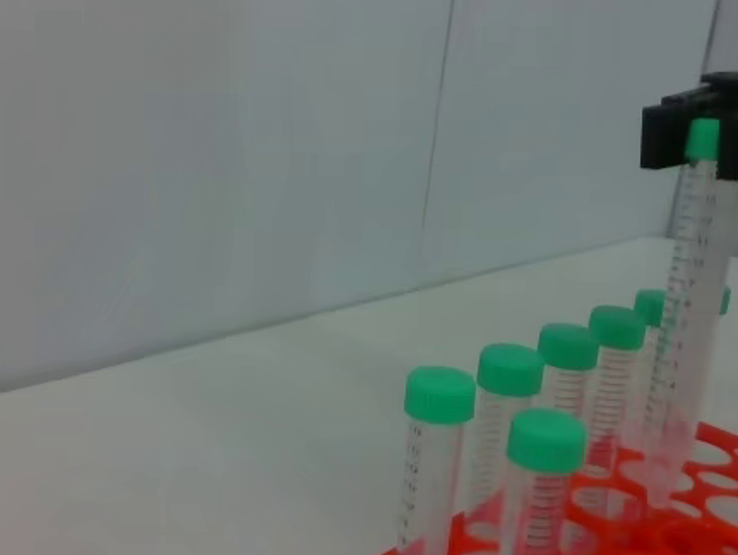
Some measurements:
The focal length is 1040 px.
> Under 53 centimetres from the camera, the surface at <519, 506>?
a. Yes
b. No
a
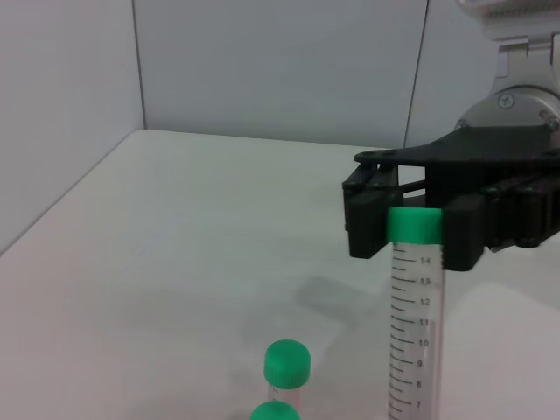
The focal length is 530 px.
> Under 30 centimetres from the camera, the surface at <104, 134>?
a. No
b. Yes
a
